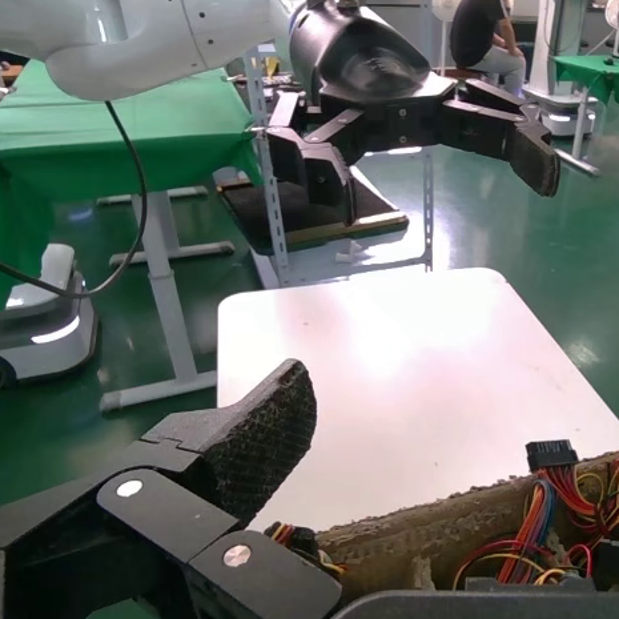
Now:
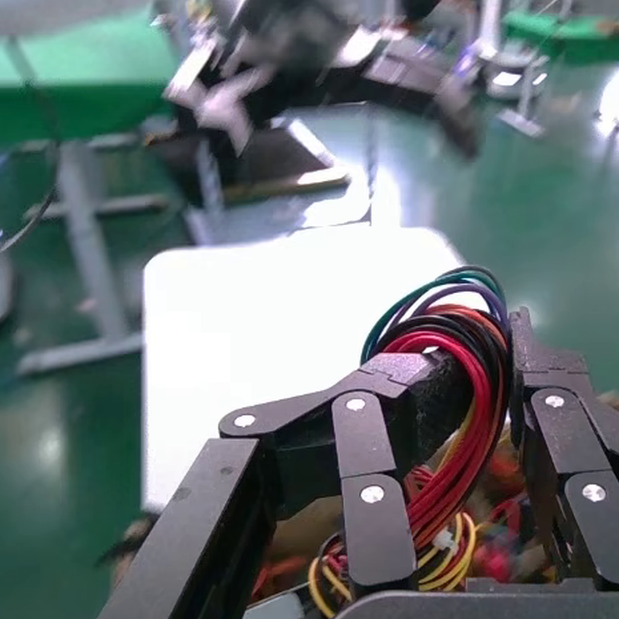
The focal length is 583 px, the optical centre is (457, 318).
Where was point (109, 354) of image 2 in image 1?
[182, 393]
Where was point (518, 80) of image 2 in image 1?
[571, 118]
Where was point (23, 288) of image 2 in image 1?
[102, 330]
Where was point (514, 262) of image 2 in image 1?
[570, 299]
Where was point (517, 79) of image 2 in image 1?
[569, 117]
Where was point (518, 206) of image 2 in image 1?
[573, 243]
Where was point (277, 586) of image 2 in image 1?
out of view
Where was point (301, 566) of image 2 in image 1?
hidden
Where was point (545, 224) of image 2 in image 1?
[601, 259]
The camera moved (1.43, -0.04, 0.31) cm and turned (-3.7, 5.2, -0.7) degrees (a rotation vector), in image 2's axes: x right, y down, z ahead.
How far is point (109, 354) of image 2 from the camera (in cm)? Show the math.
Same point in image 1: (182, 393)
Lens distortion: small
Corrected for the turn = (182, 393) rotated by (3.7, -5.2, 0.7) degrees = (115, 354)
Shift in x = 115 - 109 = 6 px, too small to triangulate
Depth: about 155.6 cm
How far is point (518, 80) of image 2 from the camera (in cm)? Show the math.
Same point in image 1: (571, 118)
Lens distortion: small
Corrected for the turn = (571, 118) rotated by (3.7, -5.2, 0.7) degrees = (522, 79)
Shift in x = 522 - 518 = 4 px, too small to triangulate
Depth: about 346.2 cm
